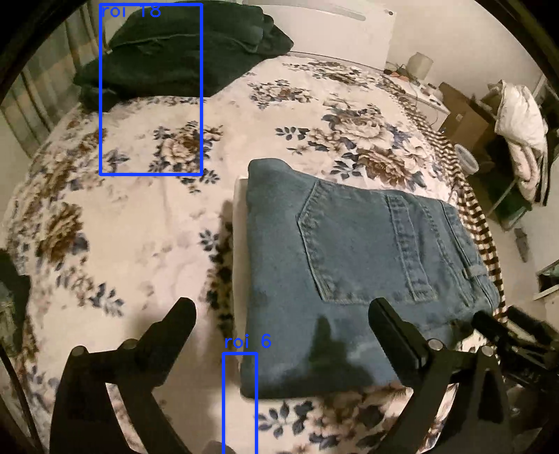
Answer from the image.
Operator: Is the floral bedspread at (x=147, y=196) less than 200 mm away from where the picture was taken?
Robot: no
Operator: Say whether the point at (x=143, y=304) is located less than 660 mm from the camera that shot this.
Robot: yes
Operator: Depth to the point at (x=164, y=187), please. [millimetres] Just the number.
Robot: 381
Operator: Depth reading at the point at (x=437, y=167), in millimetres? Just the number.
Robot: 538
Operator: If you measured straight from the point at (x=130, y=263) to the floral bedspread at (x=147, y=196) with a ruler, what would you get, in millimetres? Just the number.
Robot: 149
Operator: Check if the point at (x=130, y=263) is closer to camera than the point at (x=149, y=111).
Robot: yes
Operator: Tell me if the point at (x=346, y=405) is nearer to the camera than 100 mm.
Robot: no
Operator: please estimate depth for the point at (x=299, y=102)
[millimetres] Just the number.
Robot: 621
